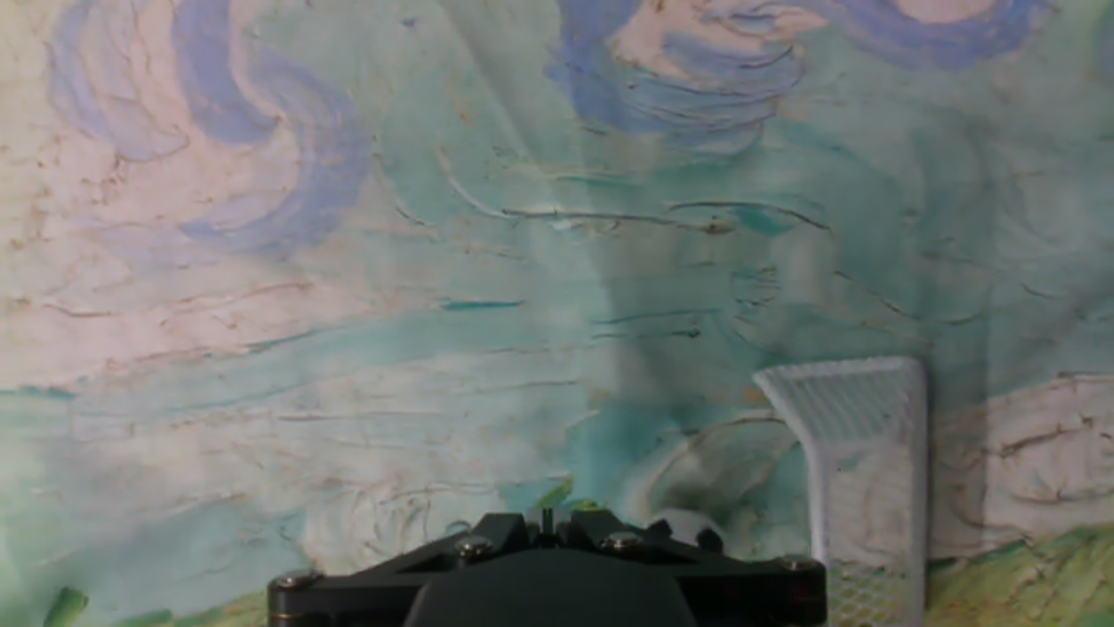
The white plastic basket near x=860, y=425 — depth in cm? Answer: Somewhere near 22.6 cm.
